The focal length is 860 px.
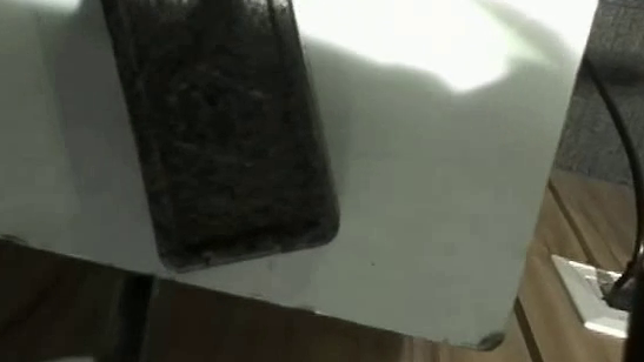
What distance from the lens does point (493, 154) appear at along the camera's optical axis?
25.1 centimetres

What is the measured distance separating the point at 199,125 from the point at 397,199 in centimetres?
6.3

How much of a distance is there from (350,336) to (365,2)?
1.285 feet

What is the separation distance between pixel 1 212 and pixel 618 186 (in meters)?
1.036

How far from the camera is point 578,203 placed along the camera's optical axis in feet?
3.482

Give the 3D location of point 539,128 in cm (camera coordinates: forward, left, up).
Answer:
(25.0, -6.0, 1.4)

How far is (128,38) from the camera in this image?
222mm

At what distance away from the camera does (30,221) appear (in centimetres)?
25.5

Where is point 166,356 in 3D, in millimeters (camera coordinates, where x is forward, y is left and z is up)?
(523, 96, -109)

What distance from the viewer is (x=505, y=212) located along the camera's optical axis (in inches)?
9.88

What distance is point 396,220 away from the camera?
9.92 inches

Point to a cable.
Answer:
[642,202]

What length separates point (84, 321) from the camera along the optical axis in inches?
20.92

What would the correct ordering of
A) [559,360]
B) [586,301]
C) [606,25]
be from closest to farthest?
[559,360], [586,301], [606,25]

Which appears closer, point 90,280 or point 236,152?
point 236,152

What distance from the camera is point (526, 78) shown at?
249mm

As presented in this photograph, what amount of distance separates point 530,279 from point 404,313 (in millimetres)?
575

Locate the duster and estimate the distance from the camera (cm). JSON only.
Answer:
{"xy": [208, 49], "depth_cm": 22.2}

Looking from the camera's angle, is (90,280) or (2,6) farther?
(90,280)
